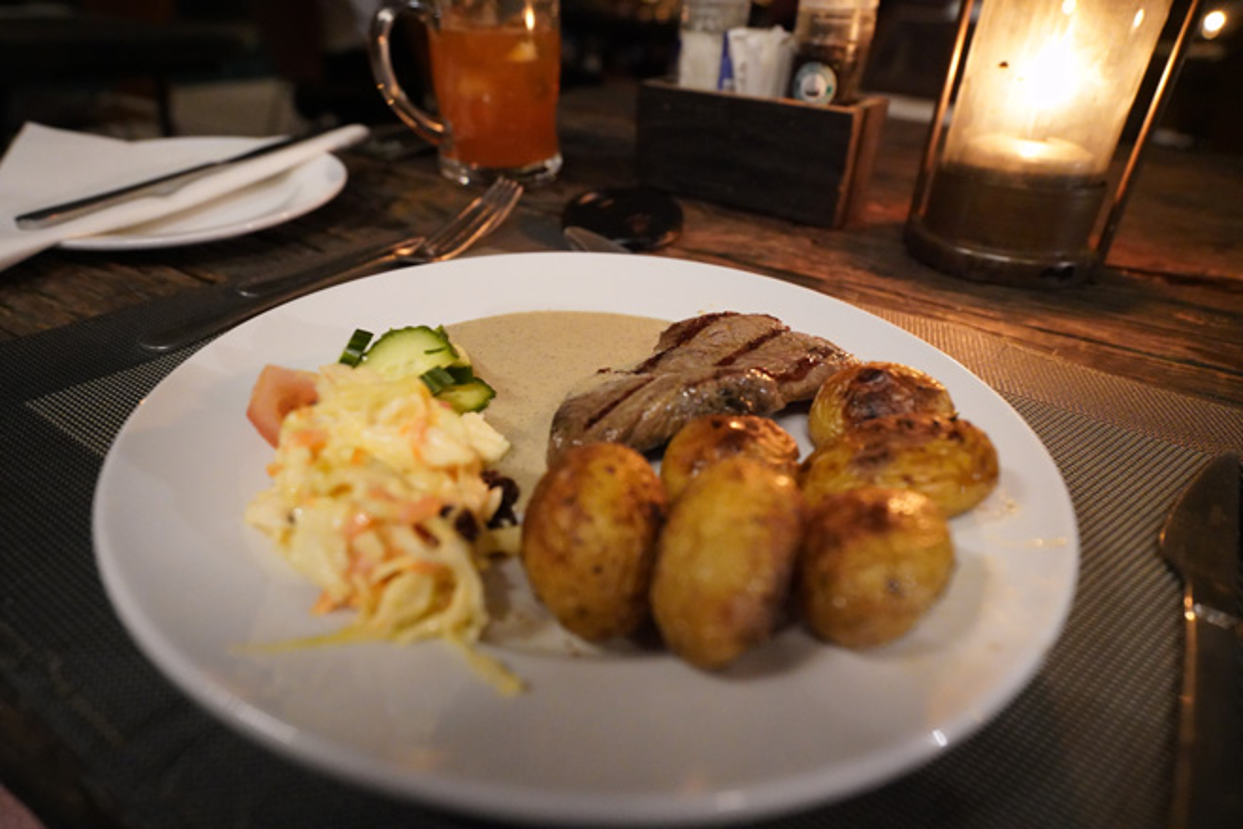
### The fork located at x=341, y=270 or the sliced steak, farther from camera?
The fork.

### How far from the camera would you say the knife located at x=164, y=183 is? Don't use digits.
Eighteen inches.

### Estimate the distance between the camera and the white plate located at x=230, y=206. Don't use digits.
Eighteen inches.

